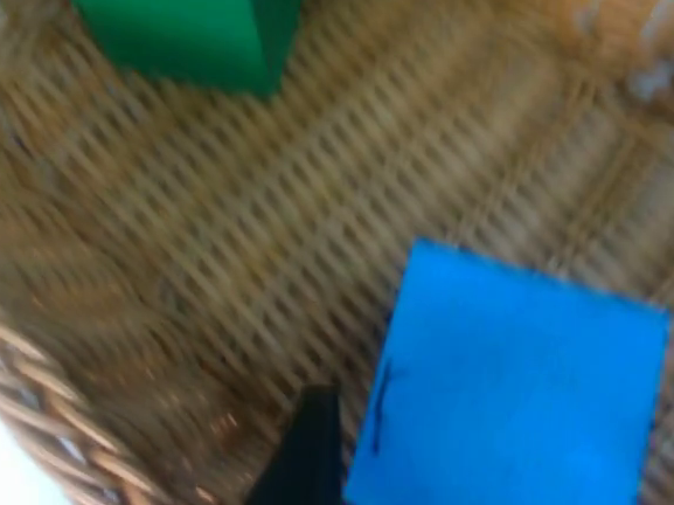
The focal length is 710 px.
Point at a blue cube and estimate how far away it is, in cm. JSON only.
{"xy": [511, 382], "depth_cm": 13.2}
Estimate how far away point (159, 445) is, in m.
0.145
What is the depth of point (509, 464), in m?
0.128
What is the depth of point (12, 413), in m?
0.138
